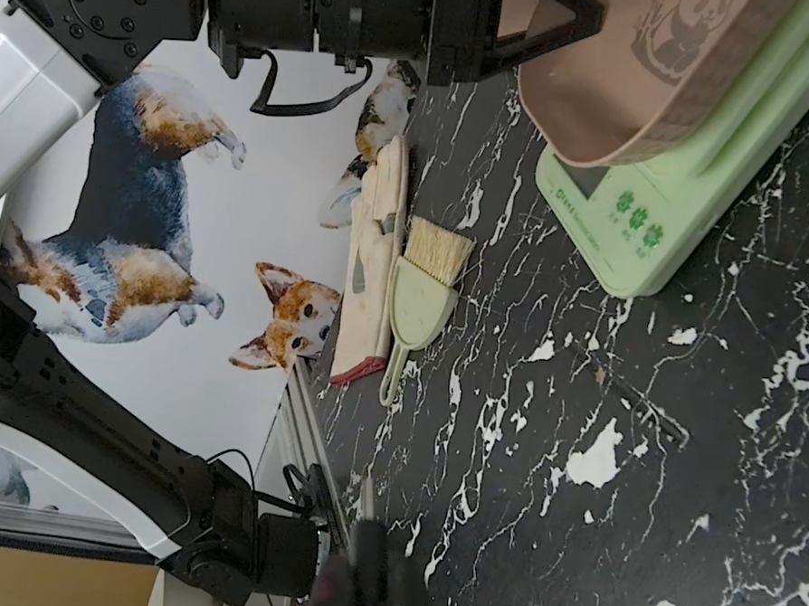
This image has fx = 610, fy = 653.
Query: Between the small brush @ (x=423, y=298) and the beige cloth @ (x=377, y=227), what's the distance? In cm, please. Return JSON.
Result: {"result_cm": 15.0}
